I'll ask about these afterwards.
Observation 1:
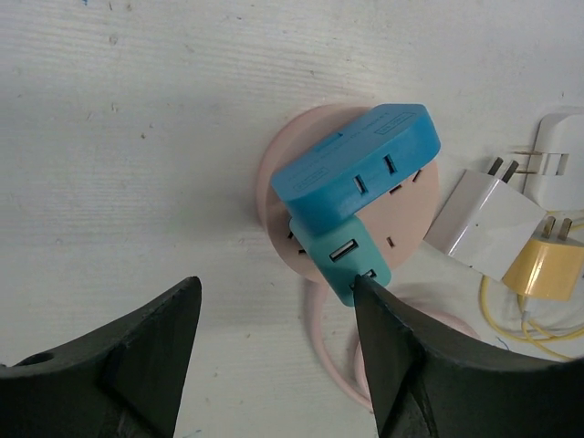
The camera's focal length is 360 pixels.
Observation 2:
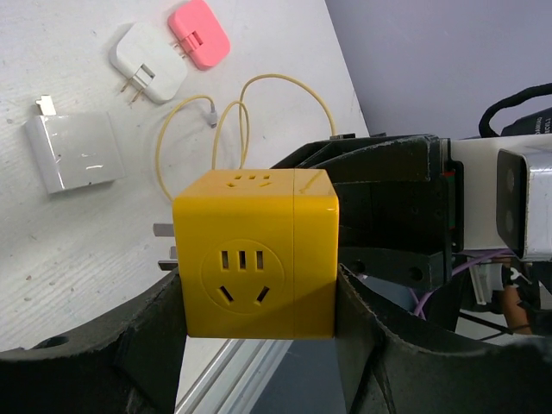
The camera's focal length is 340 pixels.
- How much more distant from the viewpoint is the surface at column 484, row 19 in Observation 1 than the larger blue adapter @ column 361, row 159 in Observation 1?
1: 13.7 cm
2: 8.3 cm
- 2: 8.3 cm
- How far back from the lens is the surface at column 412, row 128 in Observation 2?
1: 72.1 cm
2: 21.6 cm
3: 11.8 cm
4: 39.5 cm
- 1: 72.1 cm
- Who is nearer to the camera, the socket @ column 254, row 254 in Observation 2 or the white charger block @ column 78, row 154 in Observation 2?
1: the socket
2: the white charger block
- 1: the socket
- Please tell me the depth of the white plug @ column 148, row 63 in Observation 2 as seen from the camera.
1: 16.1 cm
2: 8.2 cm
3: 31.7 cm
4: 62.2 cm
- 3: 31.7 cm
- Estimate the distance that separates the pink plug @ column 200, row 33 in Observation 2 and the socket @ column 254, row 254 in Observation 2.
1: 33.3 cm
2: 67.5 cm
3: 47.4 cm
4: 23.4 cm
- 1: 33.3 cm
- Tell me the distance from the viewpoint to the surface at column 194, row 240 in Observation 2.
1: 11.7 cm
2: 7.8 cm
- 1: 11.7 cm
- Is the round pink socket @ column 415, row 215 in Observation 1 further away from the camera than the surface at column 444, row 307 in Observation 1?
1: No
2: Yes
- 1: No
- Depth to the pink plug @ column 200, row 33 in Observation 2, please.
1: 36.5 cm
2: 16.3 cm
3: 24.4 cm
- 1: 36.5 cm
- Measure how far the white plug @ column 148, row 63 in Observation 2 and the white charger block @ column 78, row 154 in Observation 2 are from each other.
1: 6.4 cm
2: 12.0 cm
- 2: 12.0 cm
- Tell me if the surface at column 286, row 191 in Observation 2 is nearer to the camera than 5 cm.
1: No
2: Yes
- 1: No
